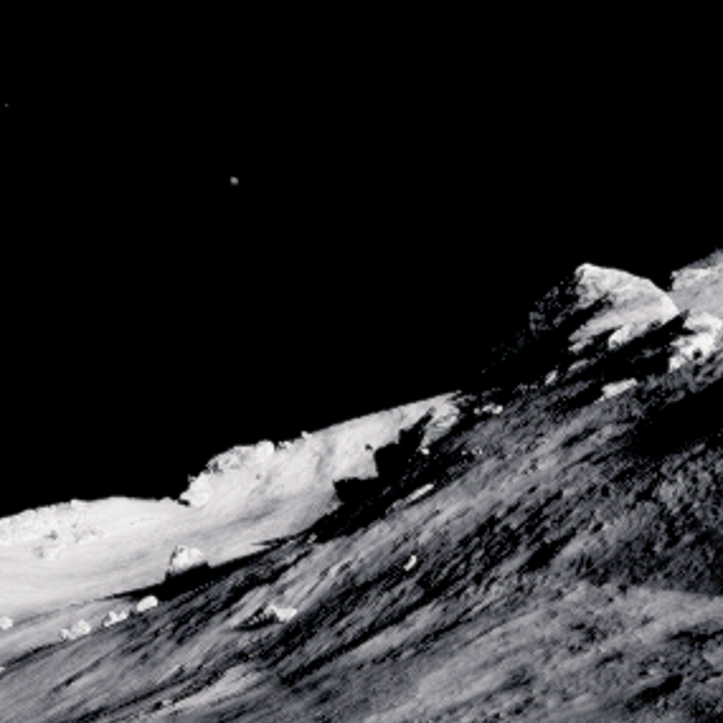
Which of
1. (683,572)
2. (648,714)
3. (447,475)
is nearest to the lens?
(648,714)

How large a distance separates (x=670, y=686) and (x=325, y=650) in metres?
13.2

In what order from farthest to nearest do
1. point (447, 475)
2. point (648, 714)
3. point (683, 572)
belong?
1. point (447, 475)
2. point (683, 572)
3. point (648, 714)

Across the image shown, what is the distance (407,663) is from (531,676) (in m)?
3.54

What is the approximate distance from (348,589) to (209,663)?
498 centimetres

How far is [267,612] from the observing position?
27029 mm

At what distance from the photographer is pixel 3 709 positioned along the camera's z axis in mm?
27841

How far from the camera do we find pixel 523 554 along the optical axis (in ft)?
65.1

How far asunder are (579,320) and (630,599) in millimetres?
56556

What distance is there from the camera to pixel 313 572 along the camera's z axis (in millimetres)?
29897

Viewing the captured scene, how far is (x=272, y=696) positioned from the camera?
47.3ft

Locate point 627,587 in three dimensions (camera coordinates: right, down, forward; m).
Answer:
(4.64, 4.05, 13.92)

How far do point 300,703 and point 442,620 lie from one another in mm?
4520

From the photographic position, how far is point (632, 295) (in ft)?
210

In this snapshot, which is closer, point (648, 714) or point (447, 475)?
point (648, 714)

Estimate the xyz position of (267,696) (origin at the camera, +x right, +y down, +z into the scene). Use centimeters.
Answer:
(-179, 646, 1464)

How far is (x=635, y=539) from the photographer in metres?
17.0

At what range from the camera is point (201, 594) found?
34.4 metres

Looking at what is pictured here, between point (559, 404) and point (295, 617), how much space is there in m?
26.2

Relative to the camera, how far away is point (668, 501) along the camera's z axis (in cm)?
1851

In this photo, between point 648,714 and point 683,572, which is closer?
point 648,714

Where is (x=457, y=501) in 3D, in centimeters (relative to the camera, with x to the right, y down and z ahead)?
(385, 589, 3240)
